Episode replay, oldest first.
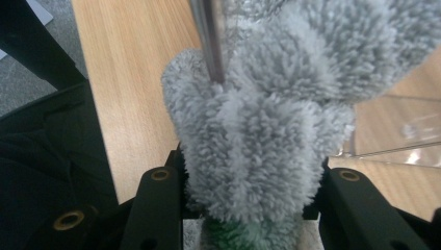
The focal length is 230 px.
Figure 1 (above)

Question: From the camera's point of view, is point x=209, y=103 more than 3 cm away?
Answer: yes

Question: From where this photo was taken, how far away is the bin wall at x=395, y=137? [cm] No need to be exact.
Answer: ~15 cm

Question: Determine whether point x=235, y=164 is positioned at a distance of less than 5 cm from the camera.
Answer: no

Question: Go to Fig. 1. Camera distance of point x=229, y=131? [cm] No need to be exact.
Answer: ~7 cm

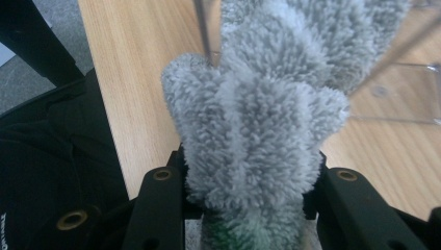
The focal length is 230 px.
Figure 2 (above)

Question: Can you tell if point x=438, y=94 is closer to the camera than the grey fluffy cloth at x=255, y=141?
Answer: no

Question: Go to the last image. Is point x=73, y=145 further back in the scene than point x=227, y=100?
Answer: yes

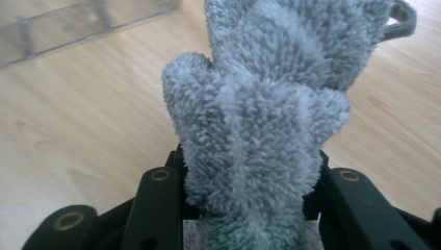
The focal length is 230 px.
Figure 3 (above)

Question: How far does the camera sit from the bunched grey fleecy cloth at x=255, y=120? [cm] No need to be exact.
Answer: ~6 cm

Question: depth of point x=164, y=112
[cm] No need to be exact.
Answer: ~21 cm

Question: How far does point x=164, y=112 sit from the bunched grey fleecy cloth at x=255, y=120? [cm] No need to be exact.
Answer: ~16 cm

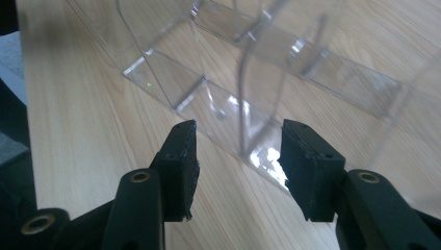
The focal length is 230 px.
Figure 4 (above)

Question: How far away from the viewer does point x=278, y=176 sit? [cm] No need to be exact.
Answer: ~18 cm

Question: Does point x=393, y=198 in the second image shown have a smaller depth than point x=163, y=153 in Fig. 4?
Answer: no

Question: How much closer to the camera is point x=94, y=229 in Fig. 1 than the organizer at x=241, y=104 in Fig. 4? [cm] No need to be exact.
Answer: 15 cm

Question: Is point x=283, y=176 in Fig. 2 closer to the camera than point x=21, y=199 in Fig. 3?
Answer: yes

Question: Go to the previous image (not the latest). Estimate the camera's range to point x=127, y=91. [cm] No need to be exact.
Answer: ~22 cm

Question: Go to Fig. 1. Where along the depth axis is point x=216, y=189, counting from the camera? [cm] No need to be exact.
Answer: ~7 cm

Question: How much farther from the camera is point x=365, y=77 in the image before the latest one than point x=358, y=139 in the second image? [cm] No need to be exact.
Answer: 7 cm

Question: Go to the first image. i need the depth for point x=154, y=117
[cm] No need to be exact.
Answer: ~16 cm

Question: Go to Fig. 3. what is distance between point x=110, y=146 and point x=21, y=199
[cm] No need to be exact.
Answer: ~8 cm

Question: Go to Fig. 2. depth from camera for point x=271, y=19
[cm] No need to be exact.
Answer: ~7 cm

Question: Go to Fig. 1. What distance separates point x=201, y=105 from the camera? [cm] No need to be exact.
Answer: ~7 cm

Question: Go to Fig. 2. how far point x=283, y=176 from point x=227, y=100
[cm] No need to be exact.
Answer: ~3 cm

